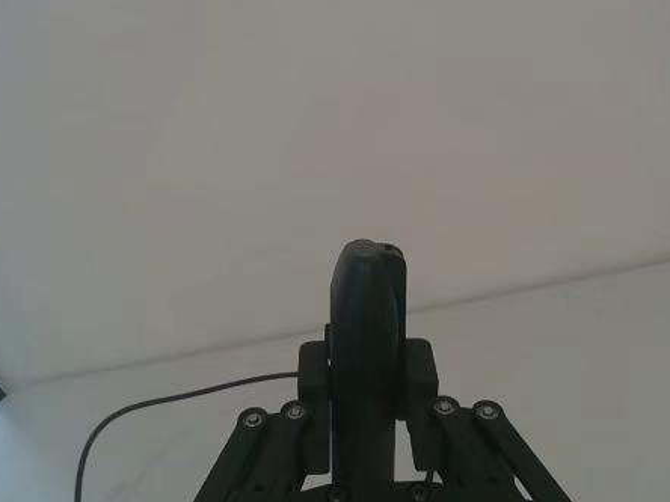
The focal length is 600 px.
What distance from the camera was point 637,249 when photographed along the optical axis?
52.0 cm

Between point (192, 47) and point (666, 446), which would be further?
point (192, 47)

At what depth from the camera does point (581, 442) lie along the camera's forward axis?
0.378 meters

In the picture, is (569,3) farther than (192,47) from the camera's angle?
No

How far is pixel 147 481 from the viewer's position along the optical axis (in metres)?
0.557

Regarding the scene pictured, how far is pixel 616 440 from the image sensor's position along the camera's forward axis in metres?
0.370

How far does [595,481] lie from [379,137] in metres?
0.315

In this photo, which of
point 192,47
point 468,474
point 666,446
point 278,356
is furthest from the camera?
point 278,356

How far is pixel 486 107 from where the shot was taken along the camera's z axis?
0.484 meters

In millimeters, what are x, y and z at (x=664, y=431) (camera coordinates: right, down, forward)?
(205, 113, 362)

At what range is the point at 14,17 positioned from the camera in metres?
0.568

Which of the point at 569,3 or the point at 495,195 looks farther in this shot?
the point at 495,195

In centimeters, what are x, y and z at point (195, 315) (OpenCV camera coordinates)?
(-16.6, 7.8, 71.1)

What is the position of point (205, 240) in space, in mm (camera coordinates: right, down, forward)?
(-139, -11, 641)

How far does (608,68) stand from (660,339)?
0.682 ft

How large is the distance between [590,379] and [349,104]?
0.958ft

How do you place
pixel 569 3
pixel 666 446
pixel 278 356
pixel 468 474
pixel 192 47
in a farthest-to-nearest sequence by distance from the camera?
pixel 278 356
pixel 192 47
pixel 569 3
pixel 666 446
pixel 468 474

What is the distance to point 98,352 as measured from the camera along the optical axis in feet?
2.615

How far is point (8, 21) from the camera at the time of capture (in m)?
0.572

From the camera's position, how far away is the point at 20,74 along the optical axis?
0.599 metres

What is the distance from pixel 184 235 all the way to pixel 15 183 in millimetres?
211

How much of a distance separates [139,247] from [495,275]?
1.282 ft

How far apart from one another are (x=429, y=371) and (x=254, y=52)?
418 millimetres
